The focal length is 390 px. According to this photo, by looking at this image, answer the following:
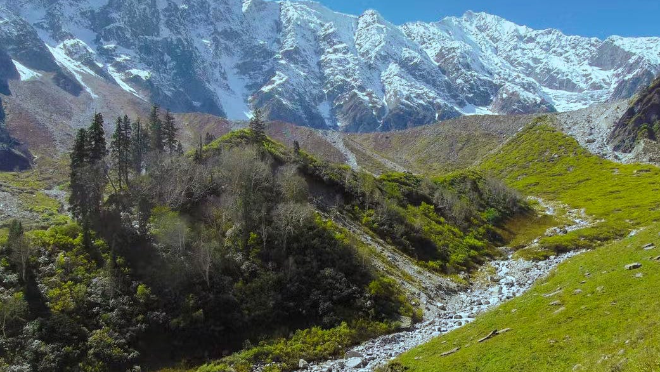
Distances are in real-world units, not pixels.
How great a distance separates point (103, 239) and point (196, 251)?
12.6 meters

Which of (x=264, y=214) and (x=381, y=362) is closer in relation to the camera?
(x=381, y=362)

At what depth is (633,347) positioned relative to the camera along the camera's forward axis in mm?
16340

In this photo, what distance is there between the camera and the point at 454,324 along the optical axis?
42.1 meters

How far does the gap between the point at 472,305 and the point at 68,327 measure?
148 ft

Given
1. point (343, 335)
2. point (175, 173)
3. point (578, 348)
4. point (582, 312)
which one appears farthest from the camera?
point (175, 173)

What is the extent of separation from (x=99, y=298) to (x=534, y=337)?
4010 centimetres

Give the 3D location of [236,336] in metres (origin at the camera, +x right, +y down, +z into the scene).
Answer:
(-10.04, 16.05, 40.71)

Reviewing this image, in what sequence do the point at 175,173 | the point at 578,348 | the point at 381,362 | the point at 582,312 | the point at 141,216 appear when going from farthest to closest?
the point at 175,173
the point at 141,216
the point at 381,362
the point at 582,312
the point at 578,348

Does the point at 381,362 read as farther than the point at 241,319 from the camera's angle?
No

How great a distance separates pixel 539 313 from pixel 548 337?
7.51 metres

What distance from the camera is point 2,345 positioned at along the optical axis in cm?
3352

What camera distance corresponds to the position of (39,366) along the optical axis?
106ft

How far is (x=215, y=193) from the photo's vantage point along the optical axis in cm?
6334

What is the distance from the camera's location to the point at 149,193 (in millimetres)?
59704

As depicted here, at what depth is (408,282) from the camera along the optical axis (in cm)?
5627

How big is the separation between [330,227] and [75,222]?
3663 centimetres

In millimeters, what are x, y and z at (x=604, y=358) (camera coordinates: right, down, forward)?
(12026, 7589, 16754)

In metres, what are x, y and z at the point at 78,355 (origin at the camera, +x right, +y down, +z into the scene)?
(-22.53, 15.24, 34.08)

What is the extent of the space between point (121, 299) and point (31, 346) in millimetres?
8171

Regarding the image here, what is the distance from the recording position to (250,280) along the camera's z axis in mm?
47051

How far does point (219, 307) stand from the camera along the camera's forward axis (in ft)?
139

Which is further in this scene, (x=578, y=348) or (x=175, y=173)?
(x=175, y=173)
